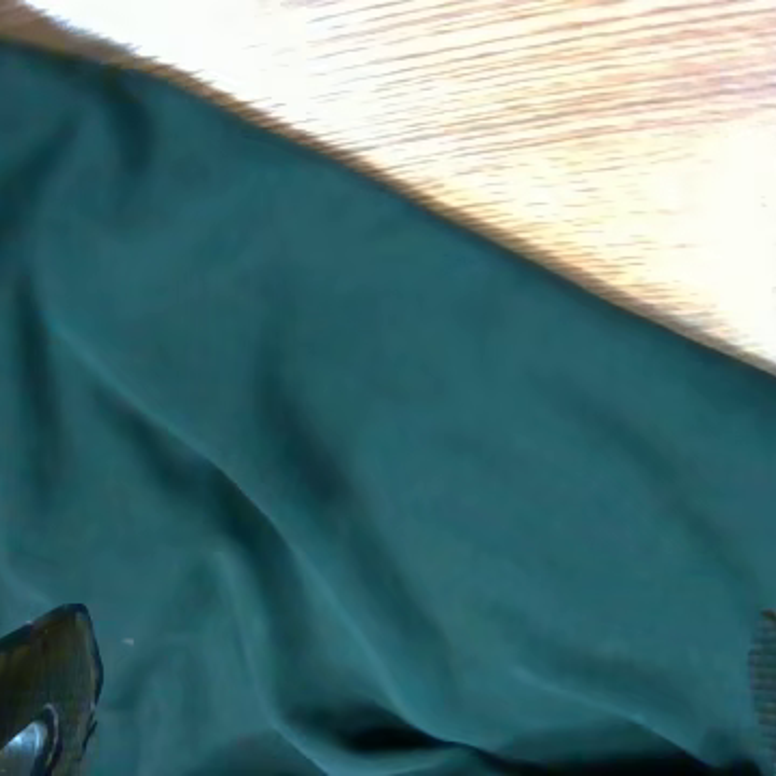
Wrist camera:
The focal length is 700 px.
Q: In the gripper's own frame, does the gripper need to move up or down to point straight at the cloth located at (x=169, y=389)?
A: Move down.
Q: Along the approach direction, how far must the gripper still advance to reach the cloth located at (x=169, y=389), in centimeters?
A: 13.6 cm.
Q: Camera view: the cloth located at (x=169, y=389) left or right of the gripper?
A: Going by the photo, left.
